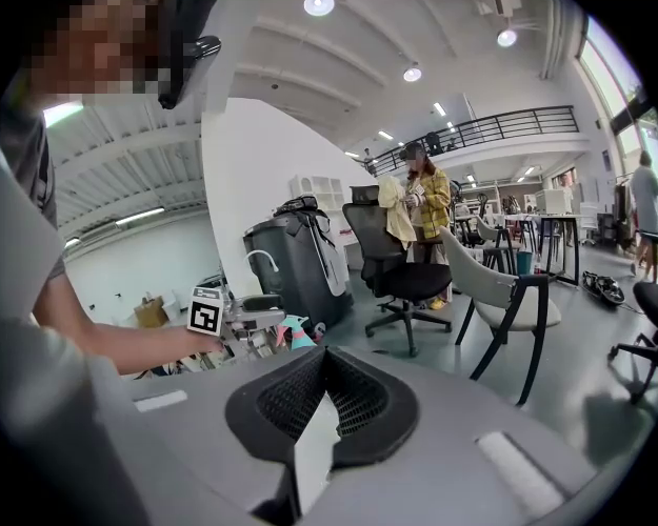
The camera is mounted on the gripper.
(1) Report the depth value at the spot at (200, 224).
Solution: Approx. 3.61 metres
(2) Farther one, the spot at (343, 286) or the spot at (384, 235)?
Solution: The spot at (343, 286)
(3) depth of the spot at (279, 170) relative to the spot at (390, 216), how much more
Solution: Approx. 1.17 metres
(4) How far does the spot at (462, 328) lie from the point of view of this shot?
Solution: Approx. 0.78 metres
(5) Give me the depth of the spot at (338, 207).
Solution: Approx. 2.89 metres
